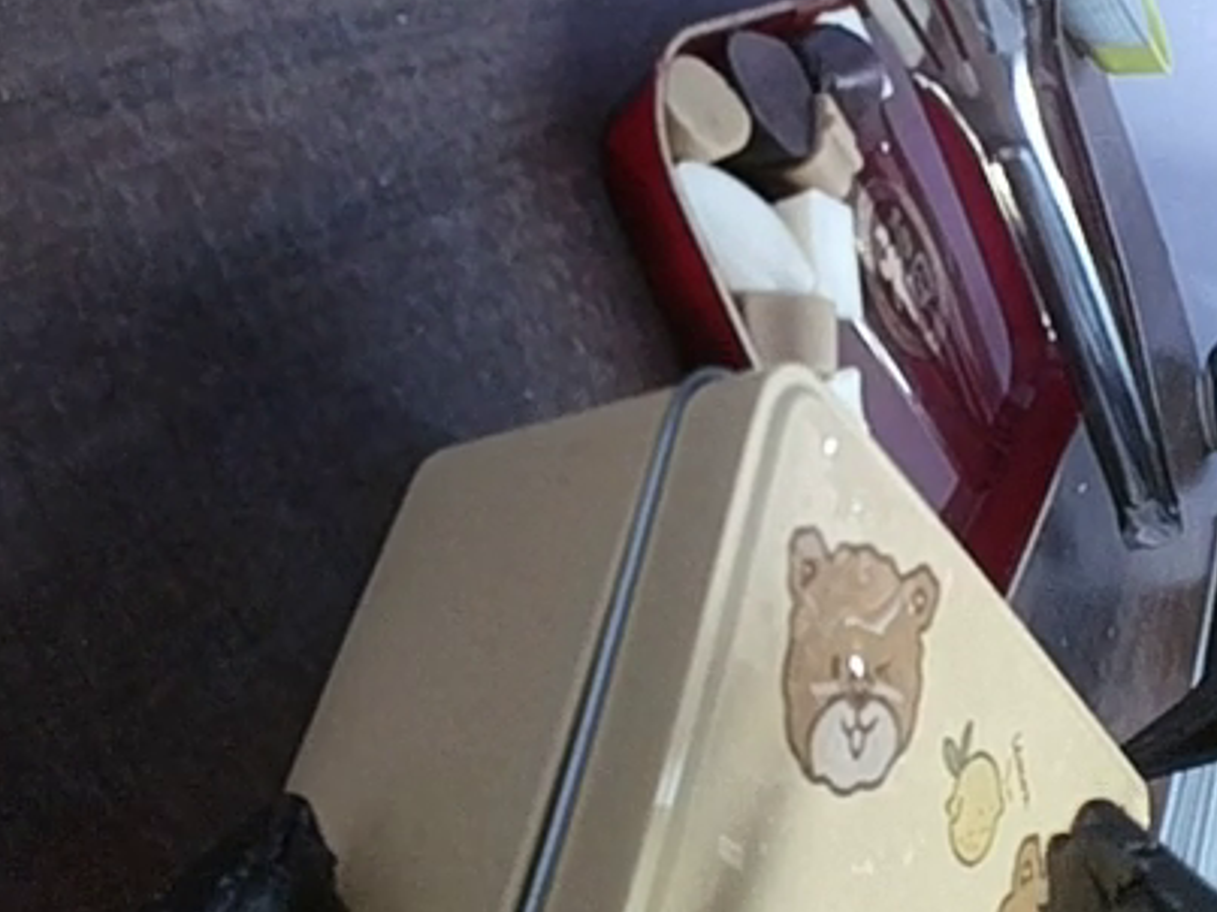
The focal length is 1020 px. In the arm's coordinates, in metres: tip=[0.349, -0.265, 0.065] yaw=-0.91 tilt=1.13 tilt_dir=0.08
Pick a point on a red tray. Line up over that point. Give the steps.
Red tray: at (982, 415)
Where the gripper would land: (695, 865)
Gap right in the picture ≈ 0.209 m
Gap up in the picture ≈ 0.122 m
Picture right, in the arm's axes = (cos(yaw), sin(yaw)) = (cos(-0.91), sin(-0.91)) = (0.614, -0.790)
Picture up, in the arm's axes = (-sin(yaw), cos(yaw)) = (0.790, 0.614)
Move = gap right · picture right + gap up · picture up = 0.209 · (0.614, -0.790) + 0.122 · (0.790, 0.614) = (0.225, -0.090) m
Target = tip + move = (0.349, -0.265) + (0.225, -0.090) = (0.574, -0.355) m
Length of the move = √(0.225² + (-0.090)²) = 0.242 m
Lined up before moving (within 0.02 m)? 0.242 ≥ 0.02, so no
